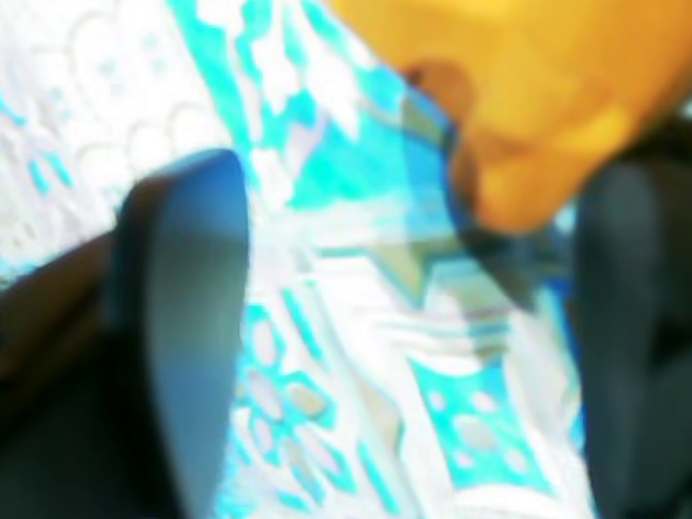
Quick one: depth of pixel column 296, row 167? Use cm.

18.0 centimetres.

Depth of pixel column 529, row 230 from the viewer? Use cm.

13.0 centimetres.

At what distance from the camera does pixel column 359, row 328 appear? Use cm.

19.0 centimetres.

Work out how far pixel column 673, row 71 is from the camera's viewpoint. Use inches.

3.8 inches.

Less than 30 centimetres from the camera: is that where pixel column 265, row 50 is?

Yep.

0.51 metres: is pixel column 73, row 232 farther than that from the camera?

Nope.

